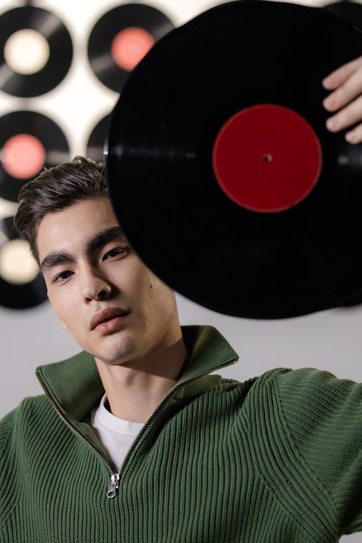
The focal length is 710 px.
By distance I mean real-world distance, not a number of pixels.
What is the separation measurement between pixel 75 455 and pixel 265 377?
0.35m

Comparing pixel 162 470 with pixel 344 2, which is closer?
pixel 162 470

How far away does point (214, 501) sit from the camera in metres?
1.04

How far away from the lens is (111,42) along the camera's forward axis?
189cm

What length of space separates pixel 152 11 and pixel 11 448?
1.20 meters

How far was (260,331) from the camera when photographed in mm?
1905

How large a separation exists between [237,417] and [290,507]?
16 cm

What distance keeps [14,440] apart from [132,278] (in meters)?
0.39

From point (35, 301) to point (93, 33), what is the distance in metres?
0.74

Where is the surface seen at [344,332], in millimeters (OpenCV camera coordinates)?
(435, 161, 1899)

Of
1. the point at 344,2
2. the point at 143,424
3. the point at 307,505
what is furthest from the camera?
the point at 344,2

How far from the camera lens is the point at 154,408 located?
45.6 inches

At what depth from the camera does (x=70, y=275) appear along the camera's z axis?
1167 mm

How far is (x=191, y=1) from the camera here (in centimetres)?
189

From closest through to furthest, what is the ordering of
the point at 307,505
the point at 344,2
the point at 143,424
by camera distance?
the point at 307,505 < the point at 143,424 < the point at 344,2

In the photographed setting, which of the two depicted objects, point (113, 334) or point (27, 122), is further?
point (27, 122)

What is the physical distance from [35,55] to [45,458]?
1163mm

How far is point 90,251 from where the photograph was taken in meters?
1.15

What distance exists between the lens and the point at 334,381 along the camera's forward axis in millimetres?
1027

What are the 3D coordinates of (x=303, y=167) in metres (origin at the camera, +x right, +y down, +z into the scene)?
(0.13, -0.11, 0.76)

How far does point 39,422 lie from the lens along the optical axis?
126cm

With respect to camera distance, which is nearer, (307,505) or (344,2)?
(307,505)

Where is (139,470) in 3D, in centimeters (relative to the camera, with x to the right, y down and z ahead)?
(-6, 31, 111)
